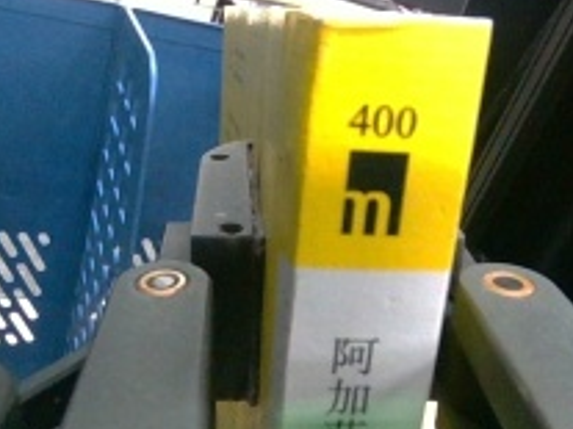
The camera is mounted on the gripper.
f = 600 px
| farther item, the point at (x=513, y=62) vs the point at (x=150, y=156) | The point at (x=513, y=62) |
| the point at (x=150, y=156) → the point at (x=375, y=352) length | 274 millimetres |
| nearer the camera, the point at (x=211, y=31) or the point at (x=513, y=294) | The point at (x=513, y=294) |
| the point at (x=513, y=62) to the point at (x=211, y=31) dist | 1529 millimetres |
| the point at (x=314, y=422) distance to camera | 77 millimetres |
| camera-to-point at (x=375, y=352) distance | 76 millimetres |
